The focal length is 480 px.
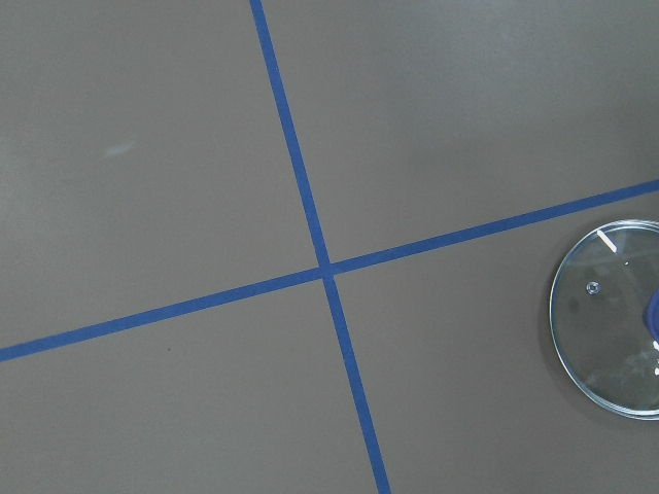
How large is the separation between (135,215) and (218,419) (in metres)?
0.18

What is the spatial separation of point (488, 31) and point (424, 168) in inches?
5.81

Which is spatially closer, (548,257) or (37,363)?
(37,363)

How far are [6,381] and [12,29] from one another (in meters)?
0.29

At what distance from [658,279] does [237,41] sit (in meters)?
0.43

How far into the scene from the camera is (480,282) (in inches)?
16.36

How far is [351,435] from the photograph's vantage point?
390 mm

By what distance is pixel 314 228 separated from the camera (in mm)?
408

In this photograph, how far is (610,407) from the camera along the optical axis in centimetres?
40.9

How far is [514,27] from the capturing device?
0.45 m

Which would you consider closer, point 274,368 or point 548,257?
point 274,368

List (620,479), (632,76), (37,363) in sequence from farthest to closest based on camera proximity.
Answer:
(632,76) → (620,479) → (37,363)

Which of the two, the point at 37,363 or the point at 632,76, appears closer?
the point at 37,363

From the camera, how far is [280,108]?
0.42m

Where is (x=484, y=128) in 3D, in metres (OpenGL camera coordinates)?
(0.140, 0.110, -0.433)

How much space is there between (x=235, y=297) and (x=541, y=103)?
32.8 centimetres

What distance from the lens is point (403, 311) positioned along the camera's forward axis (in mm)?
406

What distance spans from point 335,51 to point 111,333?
0.31 m

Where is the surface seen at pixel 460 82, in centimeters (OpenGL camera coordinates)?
(12.0, 15.2, -43.6)

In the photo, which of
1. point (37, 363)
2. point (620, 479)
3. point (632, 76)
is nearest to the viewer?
point (37, 363)

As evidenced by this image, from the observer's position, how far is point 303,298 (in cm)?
40.0

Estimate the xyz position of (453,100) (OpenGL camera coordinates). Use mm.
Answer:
(112, 135, -433)

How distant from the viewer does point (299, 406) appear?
0.39 m
